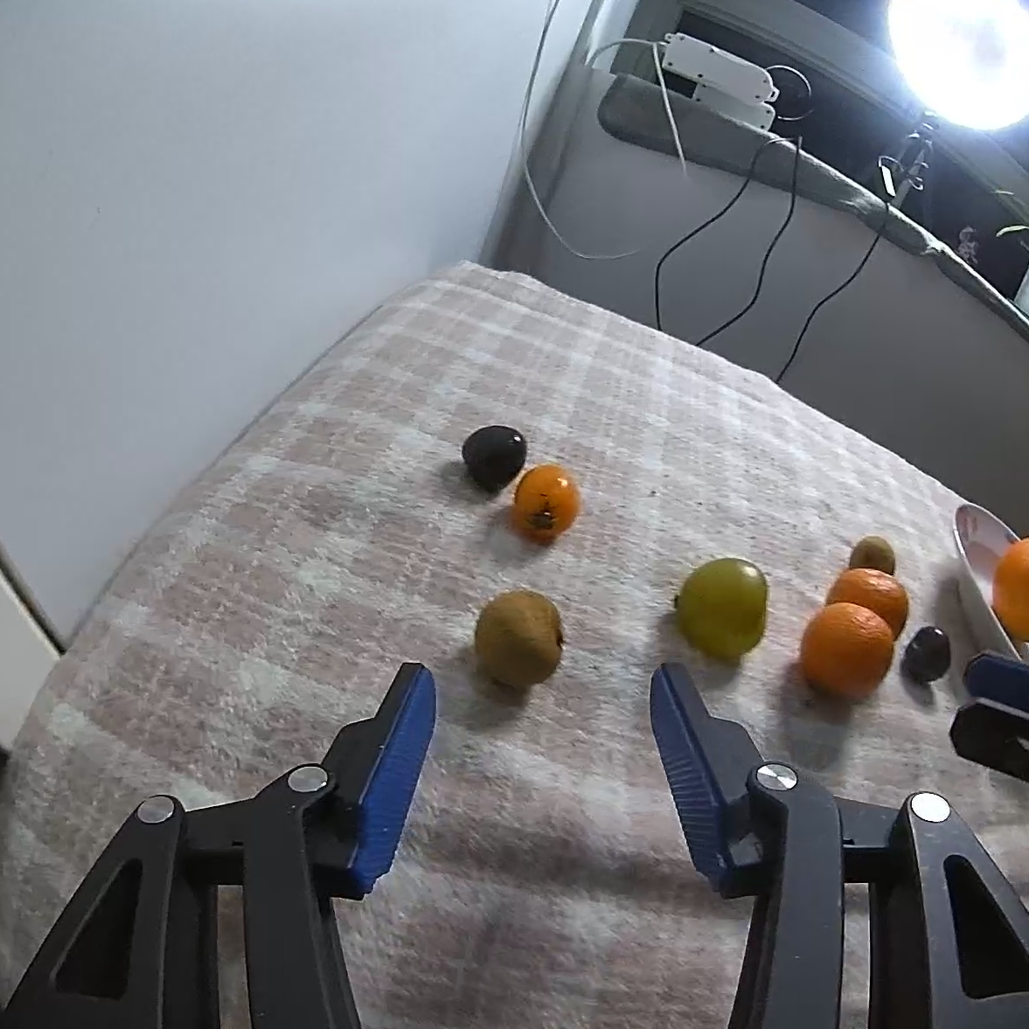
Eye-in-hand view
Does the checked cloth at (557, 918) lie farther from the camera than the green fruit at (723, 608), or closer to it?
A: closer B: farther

A

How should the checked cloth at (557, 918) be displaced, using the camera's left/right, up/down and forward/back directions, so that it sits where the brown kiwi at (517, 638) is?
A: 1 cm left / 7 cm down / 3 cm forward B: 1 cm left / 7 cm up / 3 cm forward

B

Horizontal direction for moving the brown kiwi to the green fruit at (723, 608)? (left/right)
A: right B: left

A

